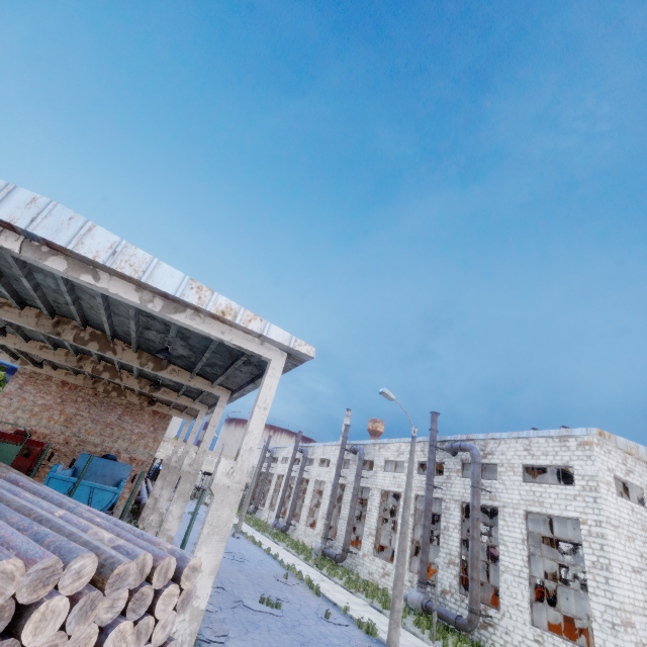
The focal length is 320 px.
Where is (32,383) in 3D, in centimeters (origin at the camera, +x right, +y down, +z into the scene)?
(-2017, 417, 2245)

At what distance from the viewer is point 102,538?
12.6 ft

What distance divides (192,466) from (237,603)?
619 centimetres

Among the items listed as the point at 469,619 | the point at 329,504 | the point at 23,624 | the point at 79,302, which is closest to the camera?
the point at 23,624

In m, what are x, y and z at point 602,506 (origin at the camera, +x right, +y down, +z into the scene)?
(13.56, 8.93, 15.75)

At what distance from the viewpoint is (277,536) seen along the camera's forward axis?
36125 mm

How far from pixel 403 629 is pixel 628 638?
954 centimetres

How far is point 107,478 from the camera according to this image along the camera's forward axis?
18.5 metres

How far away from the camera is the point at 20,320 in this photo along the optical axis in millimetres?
12312

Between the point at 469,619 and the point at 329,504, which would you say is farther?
the point at 329,504

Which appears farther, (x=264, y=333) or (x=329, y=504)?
(x=329, y=504)

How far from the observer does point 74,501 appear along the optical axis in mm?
5309

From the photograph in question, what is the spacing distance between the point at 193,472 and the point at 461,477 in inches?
738

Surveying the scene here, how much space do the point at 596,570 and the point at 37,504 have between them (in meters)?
21.6

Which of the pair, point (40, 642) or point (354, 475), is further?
point (354, 475)

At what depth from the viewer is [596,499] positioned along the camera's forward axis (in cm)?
1603

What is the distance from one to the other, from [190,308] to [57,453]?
21807 mm

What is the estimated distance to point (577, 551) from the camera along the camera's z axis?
4866cm

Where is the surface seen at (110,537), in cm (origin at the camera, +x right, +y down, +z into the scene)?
(-255, 256, 388)

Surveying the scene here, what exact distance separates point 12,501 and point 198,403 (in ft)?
53.2

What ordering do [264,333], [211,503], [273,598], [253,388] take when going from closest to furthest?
[211,503], [264,333], [253,388], [273,598]

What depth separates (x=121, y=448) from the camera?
2359cm

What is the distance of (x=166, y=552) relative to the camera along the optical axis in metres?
4.23
